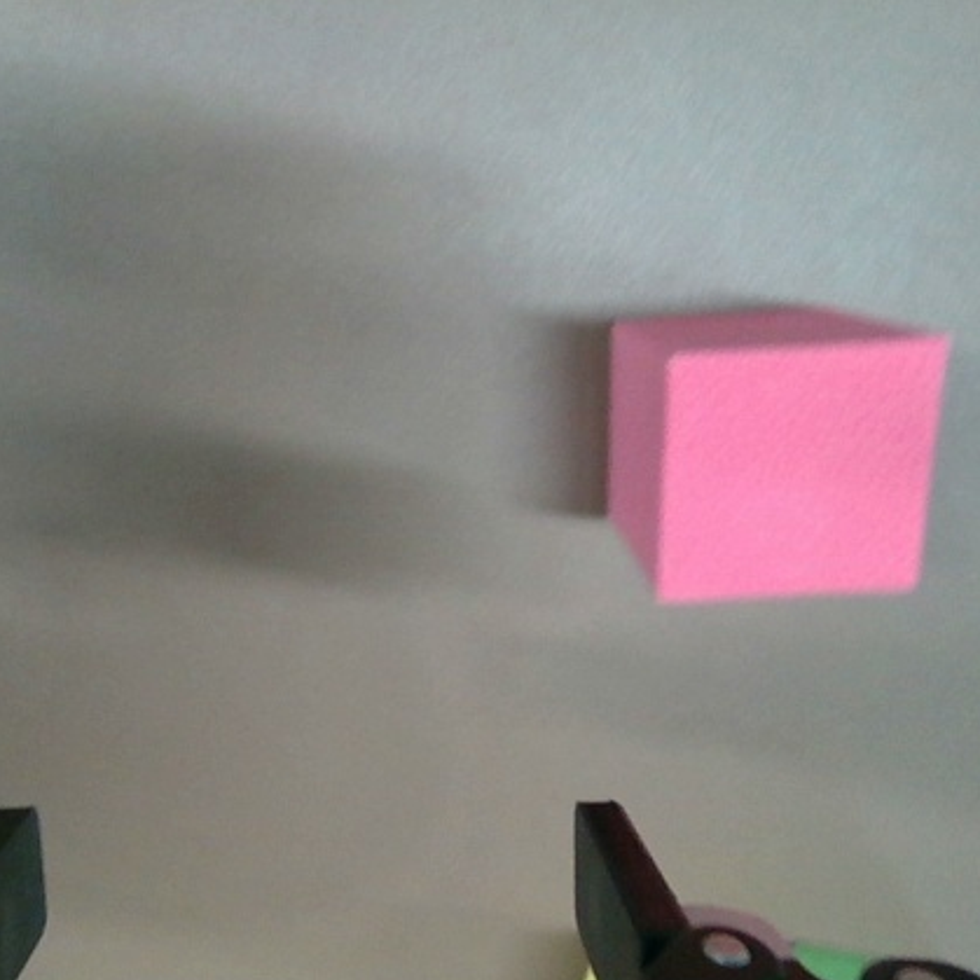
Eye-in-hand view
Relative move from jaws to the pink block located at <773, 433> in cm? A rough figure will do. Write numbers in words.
right: ten centimetres, up: seven centimetres, forward: four centimetres

